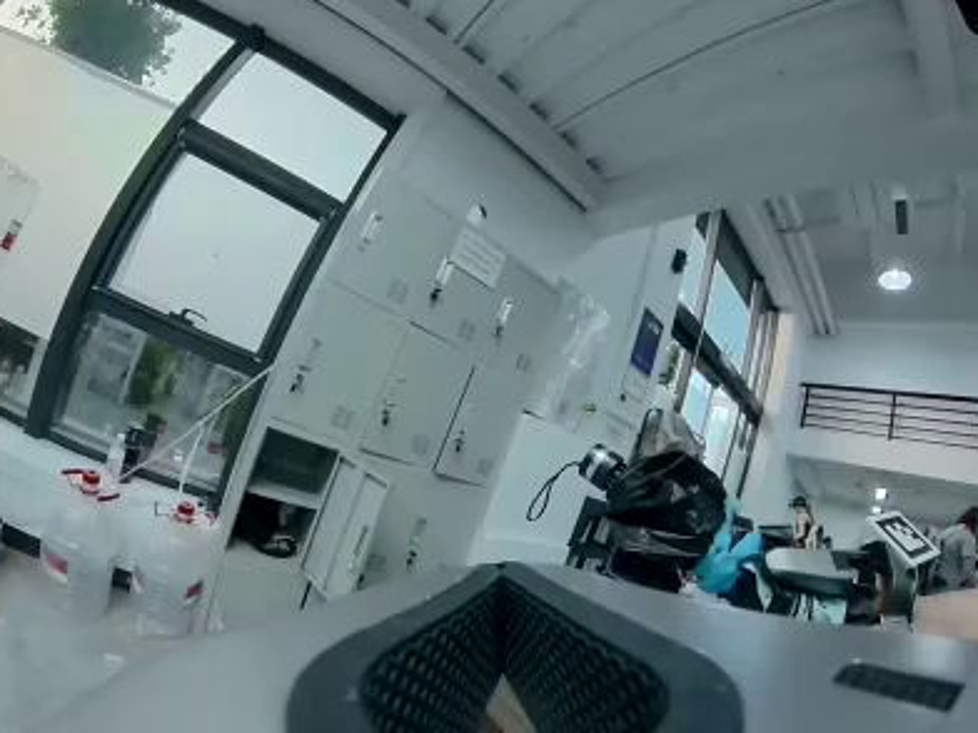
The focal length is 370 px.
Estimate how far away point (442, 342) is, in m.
1.35
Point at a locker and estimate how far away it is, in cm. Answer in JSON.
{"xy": [417, 405], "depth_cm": 131.2}
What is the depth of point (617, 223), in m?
2.24
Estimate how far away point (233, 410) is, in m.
1.58
